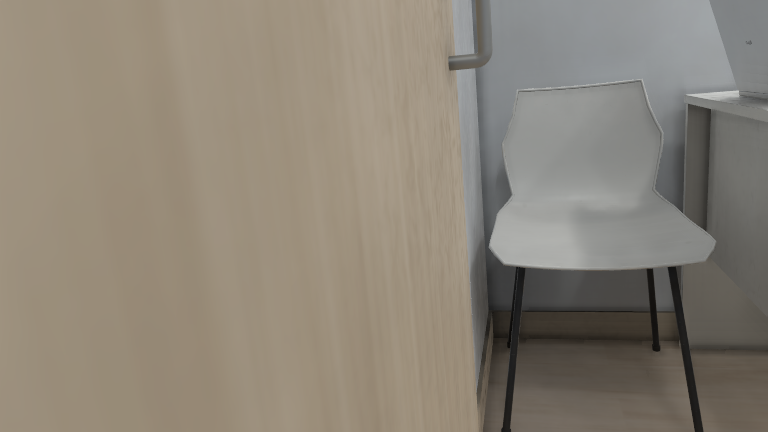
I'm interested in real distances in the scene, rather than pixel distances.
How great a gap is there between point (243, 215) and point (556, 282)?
1758 millimetres

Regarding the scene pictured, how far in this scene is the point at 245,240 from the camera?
0.19 m

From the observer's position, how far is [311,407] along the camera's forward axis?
240 mm

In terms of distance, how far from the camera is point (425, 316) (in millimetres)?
499

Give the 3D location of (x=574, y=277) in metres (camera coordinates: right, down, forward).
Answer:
(0.600, 0.194, 1.812)

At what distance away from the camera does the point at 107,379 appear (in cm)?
12.6

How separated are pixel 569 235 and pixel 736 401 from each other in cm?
59.7

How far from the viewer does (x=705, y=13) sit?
155.3 cm

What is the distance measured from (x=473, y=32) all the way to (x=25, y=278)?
67.73 inches

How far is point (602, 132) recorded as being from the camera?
5.235 feet

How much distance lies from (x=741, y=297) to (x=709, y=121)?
0.52 metres

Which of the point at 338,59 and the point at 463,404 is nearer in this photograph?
the point at 338,59

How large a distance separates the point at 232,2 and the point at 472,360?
0.76 metres

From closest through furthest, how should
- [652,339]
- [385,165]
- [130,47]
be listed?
[130,47]
[385,165]
[652,339]

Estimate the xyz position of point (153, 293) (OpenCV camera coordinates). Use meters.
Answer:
(-0.057, 0.019, 0.142)

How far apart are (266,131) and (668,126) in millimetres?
1686

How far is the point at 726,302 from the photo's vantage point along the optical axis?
5.465 feet

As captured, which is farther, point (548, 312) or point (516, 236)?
point (548, 312)

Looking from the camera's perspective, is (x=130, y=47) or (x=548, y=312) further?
(x=548, y=312)

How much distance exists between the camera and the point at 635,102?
1.55 metres

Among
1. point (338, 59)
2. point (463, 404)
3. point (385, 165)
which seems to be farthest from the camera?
point (463, 404)

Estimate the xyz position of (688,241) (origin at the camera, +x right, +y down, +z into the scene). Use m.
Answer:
(0.652, 0.055, 1.233)

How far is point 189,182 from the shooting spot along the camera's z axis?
15.9 cm
